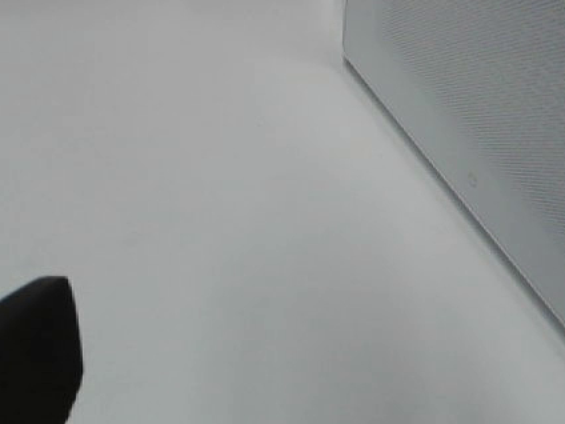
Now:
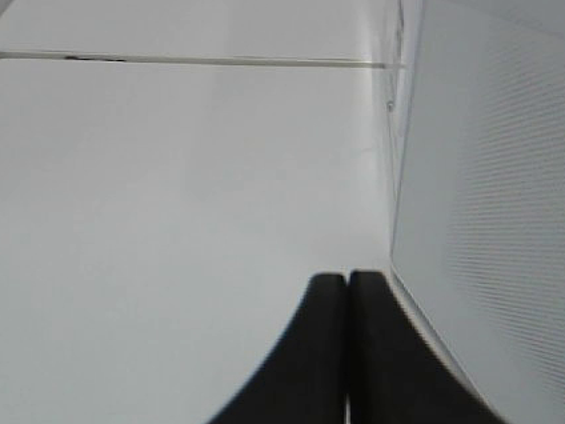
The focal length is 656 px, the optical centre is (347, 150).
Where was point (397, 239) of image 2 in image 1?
[344, 22]
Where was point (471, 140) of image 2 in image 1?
out of view
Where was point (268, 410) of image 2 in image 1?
on the gripper
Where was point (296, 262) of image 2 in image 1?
[273, 52]
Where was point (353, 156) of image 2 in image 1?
out of view
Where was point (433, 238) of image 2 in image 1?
[366, 13]
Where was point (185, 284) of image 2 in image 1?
[193, 64]
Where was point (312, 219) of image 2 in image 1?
[284, 26]
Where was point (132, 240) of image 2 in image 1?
[151, 36]
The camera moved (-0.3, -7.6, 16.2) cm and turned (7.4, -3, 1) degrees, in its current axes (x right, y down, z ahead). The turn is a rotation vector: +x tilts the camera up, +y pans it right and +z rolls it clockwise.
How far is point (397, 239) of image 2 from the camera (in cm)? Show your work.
Match in image 1: (344, 22)
Lens distortion: small
With the camera's turn undone = (344, 22) rotated by (-7.4, 3, -1) degrees = (377, 108)
Parallax in y = 108 − 239 = -131 px
Pixels from centre = 108 − 150 = -42 px
Depth = (focal length × move down − pixels from centre × move ahead) ÷ parallax = (656 × (-7.6) − (-42) × 16.2) ÷ (-131) = (-4985.6 − (-680.4)) ÷ (-131) = -4305.2 ÷ (-131) = 32.9 cm
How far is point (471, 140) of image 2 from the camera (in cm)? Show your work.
Match in image 1: out of view, so can't triangulate
Estimated depth ≈ 25.2 cm
